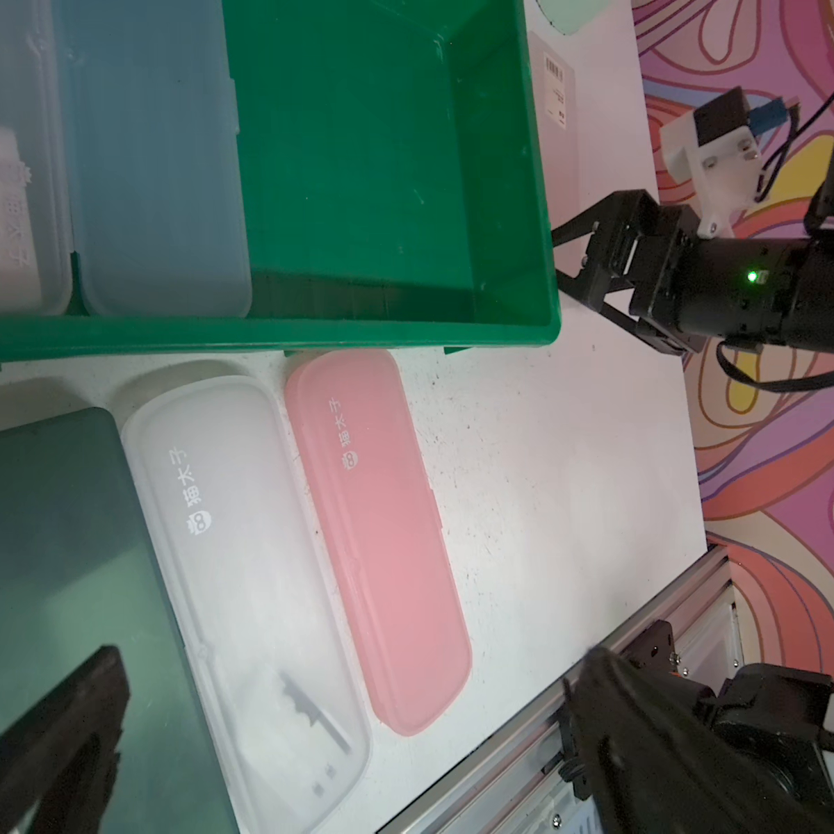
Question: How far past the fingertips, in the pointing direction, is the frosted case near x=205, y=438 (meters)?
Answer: About 0.126 meters

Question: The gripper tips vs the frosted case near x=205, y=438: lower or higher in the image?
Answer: Lower

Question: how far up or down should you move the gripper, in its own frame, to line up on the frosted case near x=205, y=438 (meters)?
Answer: 0.021 meters down

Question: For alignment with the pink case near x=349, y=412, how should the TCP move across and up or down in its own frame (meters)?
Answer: 0.001 meters right, then 0.032 meters down

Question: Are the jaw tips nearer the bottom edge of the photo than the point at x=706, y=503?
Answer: Yes

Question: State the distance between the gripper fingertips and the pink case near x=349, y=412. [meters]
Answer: About 0.176 meters

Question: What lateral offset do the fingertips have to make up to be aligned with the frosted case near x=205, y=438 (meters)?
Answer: 0.067 meters left

